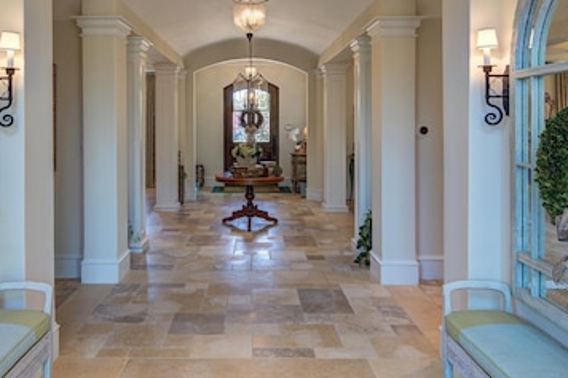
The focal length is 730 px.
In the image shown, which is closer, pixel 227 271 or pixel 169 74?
pixel 227 271

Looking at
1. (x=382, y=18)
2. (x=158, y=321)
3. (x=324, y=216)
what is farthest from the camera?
(x=324, y=216)

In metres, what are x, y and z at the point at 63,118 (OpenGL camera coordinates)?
(-2.29, 0.73, -7.51)

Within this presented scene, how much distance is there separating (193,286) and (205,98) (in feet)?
44.2

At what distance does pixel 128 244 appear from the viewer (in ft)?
28.0

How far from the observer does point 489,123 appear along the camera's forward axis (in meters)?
4.33

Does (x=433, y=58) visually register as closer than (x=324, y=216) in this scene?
Yes

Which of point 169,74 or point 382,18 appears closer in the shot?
point 382,18

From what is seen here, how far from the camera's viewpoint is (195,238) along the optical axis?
34.8 ft

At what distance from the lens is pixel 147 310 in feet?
20.7

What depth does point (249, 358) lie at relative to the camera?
4927 mm

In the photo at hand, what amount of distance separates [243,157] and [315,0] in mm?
9278

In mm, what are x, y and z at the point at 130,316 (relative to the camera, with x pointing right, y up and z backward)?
(-1300, -1077, -6071)

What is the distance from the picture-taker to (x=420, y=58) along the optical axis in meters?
7.57

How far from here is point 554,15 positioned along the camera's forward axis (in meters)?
3.78

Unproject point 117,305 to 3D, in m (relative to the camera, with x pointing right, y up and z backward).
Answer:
(-1.50, -1.05, -6.46)

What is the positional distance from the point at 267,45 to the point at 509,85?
35.7ft

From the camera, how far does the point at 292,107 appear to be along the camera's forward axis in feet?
66.4

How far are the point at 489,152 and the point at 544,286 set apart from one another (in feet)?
2.96

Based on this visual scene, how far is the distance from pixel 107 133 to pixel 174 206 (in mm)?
7014

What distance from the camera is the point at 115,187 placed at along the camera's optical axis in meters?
7.35

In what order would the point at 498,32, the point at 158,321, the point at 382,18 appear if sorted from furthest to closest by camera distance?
1. the point at 382,18
2. the point at 158,321
3. the point at 498,32

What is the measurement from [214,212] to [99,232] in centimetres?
663
